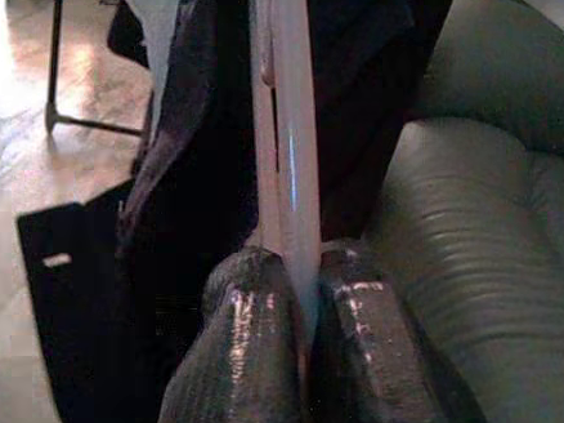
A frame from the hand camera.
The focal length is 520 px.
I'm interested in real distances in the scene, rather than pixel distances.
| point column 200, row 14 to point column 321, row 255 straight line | 12 centimeters |
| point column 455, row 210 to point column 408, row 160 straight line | 10 centimeters |
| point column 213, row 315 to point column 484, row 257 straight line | 58 centimeters |
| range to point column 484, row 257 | 60 centimeters |
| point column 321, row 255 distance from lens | 9 centimeters |
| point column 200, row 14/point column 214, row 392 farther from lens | point column 200, row 14 |
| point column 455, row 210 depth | 65 centimeters |
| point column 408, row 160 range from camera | 72 centimeters |
